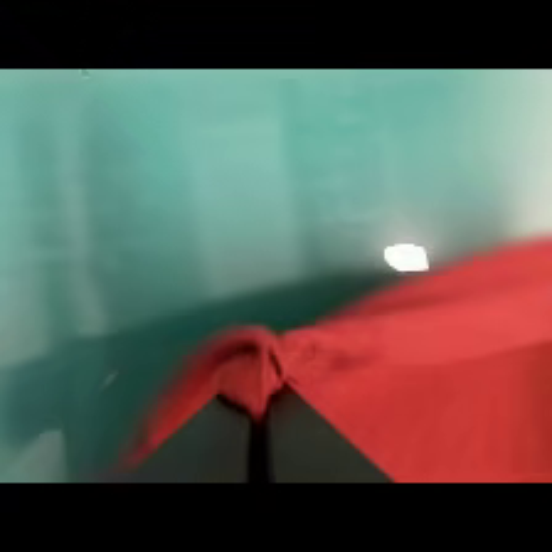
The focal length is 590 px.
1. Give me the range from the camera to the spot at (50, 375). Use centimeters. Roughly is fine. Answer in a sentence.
Seen from the camera, the spot at (50, 375) lies at a depth of 30 cm.
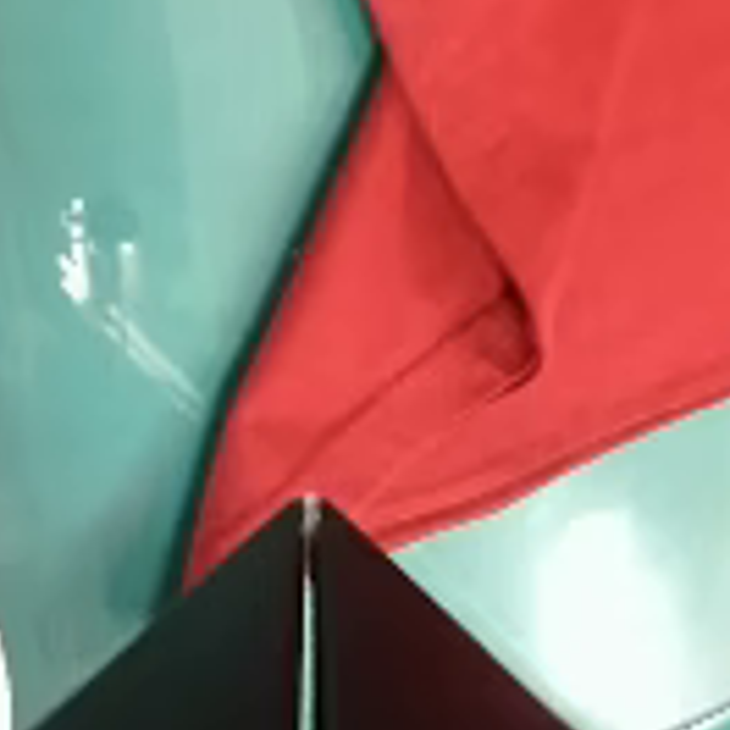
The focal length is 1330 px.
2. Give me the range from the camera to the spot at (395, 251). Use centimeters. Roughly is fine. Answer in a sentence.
Seen from the camera, the spot at (395, 251) lies at a depth of 32 cm.
